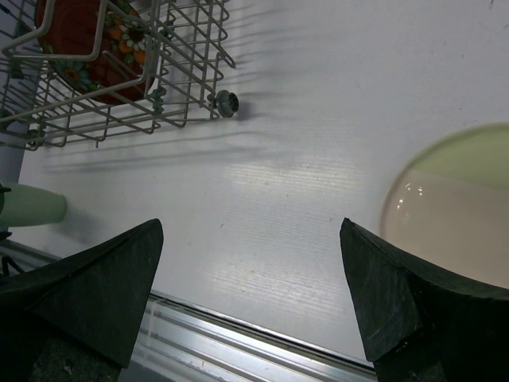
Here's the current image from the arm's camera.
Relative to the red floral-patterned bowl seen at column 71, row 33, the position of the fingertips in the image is lower.
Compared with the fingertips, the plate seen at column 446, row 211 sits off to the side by 18 cm right.
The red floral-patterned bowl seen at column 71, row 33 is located 39 cm from the end effector's fingertips.
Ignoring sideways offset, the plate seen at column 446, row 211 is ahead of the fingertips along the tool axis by 9 cm.
